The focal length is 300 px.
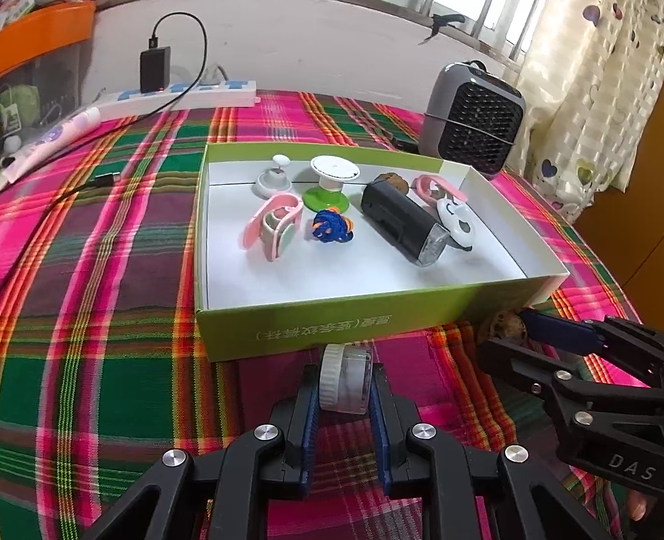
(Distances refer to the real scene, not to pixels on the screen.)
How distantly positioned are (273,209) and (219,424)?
4.90 inches

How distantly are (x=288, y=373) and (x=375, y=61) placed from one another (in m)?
0.614

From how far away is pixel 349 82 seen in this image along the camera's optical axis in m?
0.528

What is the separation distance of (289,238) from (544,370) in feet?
0.490

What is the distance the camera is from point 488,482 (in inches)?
2.26

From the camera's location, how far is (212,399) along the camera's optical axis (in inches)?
4.30

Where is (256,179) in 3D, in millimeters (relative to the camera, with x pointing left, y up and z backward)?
(56, 68, -216)

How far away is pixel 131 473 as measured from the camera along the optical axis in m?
0.078

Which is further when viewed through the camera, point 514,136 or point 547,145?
point 547,145

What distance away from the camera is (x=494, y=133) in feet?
0.925

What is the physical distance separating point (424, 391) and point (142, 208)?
0.689 ft

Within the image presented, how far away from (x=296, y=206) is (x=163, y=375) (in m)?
0.123

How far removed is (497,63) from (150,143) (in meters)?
0.742

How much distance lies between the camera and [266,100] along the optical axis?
40.0cm

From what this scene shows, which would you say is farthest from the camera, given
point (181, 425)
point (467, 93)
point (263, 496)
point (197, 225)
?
point (467, 93)

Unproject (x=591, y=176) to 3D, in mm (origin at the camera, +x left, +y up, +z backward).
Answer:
(-734, 291, -601)

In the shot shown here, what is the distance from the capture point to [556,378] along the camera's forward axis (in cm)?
9.2

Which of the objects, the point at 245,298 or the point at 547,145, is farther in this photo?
the point at 547,145

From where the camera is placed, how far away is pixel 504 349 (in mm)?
121

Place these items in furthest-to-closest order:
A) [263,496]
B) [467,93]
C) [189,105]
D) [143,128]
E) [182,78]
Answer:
1. [182,78]
2. [189,105]
3. [143,128]
4. [467,93]
5. [263,496]

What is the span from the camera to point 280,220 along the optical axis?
170 mm

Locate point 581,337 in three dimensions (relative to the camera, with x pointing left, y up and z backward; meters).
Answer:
(-0.143, -0.035, -0.127)

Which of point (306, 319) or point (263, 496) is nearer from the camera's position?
point (263, 496)
